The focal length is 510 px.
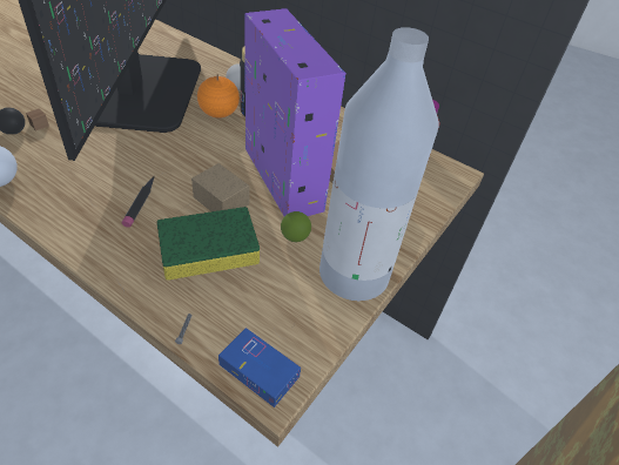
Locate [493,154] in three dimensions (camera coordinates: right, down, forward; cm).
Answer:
(35.2, -14.9, 98.1)

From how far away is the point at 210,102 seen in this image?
2.622 ft

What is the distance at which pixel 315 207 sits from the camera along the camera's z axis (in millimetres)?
697

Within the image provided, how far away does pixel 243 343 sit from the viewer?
0.540m

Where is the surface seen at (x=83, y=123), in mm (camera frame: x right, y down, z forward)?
(-283, -136, 640)

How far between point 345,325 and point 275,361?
0.101m

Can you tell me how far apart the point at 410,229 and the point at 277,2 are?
0.645 m

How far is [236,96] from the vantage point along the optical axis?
2.677 feet

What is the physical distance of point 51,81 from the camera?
547 mm

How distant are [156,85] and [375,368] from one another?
89.0 centimetres

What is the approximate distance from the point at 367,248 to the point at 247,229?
0.543 ft

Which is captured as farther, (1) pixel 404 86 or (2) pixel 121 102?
(2) pixel 121 102

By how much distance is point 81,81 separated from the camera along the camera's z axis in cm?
62.1

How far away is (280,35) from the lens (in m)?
0.601

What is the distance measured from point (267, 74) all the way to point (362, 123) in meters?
0.216

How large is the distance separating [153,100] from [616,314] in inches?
56.90

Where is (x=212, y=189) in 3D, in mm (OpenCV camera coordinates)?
(-127, -56, 671)

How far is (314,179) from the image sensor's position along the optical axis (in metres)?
0.656

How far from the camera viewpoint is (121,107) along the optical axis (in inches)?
32.35
